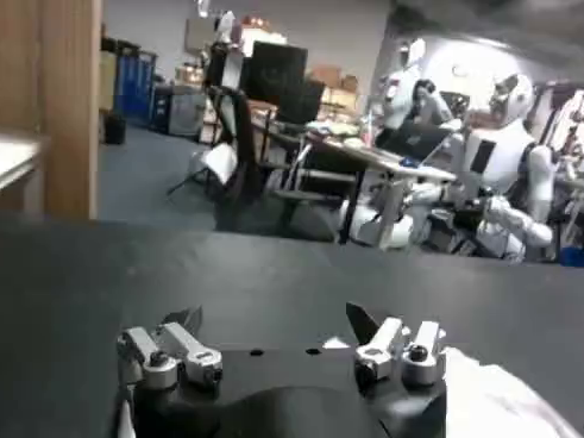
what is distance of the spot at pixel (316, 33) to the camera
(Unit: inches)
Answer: Roughly 234.9 in
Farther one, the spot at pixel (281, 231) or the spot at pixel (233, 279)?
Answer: The spot at pixel (281, 231)
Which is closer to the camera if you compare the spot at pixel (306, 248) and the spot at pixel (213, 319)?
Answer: The spot at pixel (213, 319)
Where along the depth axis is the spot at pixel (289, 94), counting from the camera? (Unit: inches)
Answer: Roughly 93.5 in
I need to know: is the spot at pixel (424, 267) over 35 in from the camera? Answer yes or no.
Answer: No
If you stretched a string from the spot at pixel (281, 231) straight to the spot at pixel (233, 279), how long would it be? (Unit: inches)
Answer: Roughly 47.2 in
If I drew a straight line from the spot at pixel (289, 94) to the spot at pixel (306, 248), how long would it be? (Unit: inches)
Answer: Roughly 76.9 in
